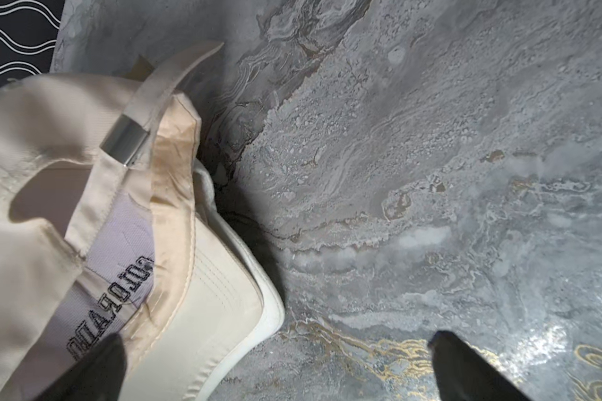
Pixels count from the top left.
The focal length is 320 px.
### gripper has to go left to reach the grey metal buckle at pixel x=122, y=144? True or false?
True.

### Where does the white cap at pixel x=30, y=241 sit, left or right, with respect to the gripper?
left

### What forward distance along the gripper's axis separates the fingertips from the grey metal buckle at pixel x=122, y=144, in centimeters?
9.9 centimeters forward.

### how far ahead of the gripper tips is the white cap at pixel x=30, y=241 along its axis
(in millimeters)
Looks like 73 millimeters.

